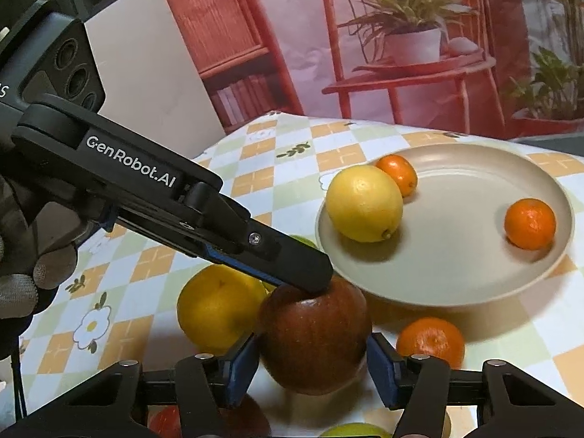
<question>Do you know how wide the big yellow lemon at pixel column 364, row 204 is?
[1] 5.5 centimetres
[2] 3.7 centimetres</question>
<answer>1</answer>
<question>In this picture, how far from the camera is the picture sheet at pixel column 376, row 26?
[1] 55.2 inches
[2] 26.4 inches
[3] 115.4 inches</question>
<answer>2</answer>
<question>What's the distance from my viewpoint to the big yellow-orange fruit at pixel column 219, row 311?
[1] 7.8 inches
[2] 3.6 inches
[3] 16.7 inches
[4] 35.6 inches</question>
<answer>1</answer>
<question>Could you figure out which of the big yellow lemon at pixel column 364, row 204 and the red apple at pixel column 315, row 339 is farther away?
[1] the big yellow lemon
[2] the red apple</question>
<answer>1</answer>
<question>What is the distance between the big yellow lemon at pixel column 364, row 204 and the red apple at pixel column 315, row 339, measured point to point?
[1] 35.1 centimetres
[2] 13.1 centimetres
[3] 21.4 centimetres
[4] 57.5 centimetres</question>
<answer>2</answer>
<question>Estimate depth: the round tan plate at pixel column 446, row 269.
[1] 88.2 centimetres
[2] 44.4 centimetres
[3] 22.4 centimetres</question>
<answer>3</answer>
